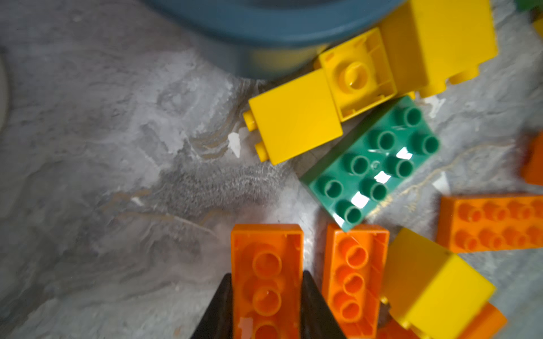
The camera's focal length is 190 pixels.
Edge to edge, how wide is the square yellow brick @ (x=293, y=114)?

3.9 centimeters.

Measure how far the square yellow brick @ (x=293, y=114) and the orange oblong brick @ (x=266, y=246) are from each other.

5.9 centimeters.

